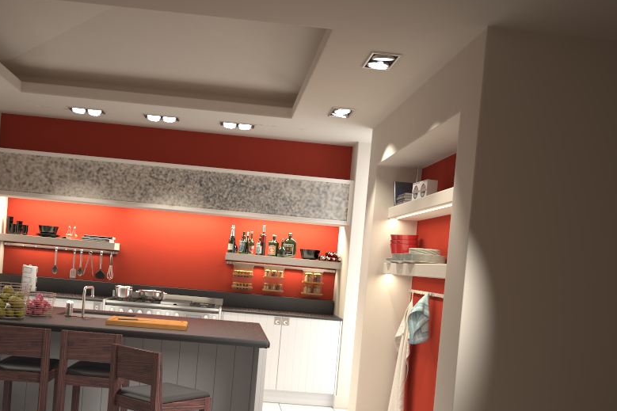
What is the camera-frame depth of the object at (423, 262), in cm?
576.1
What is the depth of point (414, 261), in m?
5.751
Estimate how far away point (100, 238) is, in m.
8.324
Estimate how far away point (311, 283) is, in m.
8.533
